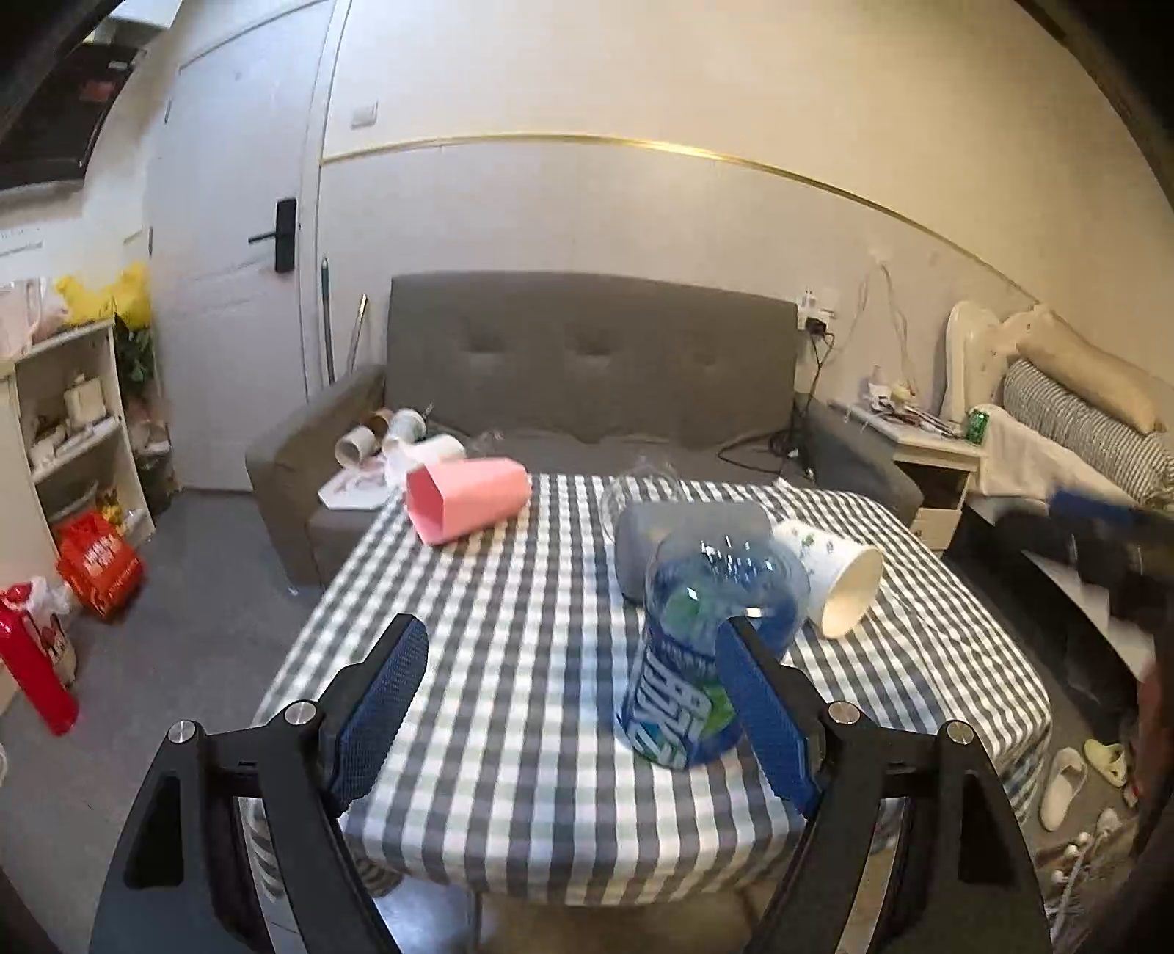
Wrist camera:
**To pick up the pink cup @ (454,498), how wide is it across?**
5.8 centimetres

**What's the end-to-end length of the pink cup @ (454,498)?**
10.8 centimetres

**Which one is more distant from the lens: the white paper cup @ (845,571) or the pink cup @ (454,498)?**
the pink cup

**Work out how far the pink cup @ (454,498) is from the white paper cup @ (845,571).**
28.2 centimetres

